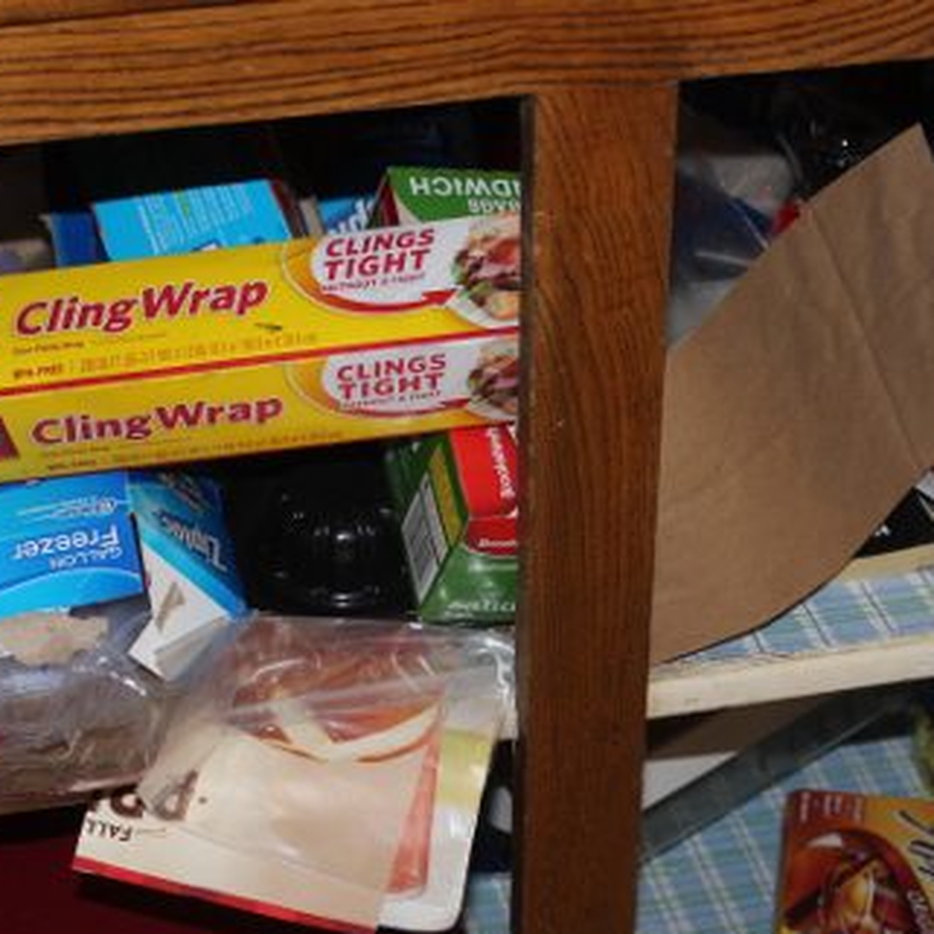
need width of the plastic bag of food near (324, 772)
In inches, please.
7.6
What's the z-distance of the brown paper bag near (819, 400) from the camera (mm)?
1433
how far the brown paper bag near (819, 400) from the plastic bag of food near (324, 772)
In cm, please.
26.6
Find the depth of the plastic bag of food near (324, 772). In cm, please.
139.1
